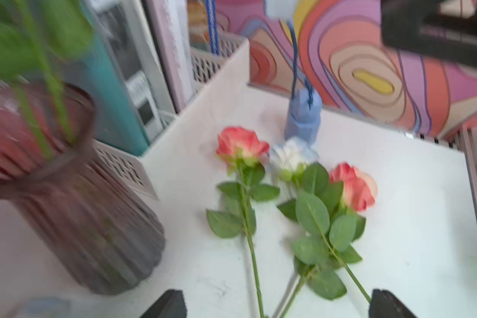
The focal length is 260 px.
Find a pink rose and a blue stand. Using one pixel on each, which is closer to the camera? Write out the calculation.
Pink rose: at (358, 184), depth ~ 36.7 cm
Blue stand: at (302, 115), depth ~ 42.9 cm
Compare the depths: 36.7 < 42.9
Closer: pink rose
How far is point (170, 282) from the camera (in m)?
0.32
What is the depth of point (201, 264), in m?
0.33
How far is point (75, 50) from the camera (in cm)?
17.0
